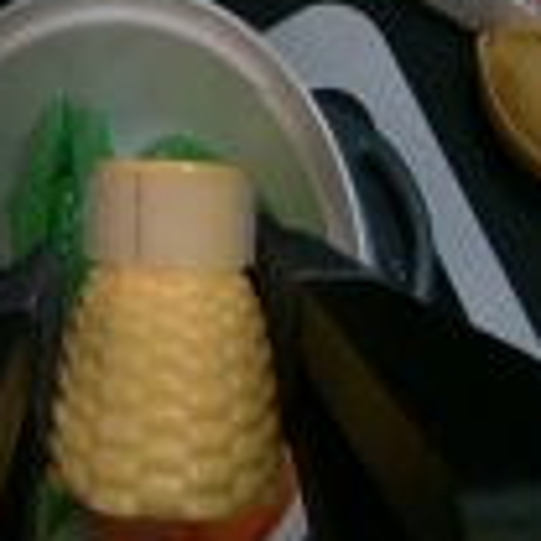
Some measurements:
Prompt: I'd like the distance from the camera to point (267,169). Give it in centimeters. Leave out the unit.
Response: 21.5

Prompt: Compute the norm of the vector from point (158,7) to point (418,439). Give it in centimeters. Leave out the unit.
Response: 13.8

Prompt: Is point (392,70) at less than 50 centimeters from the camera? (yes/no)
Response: yes

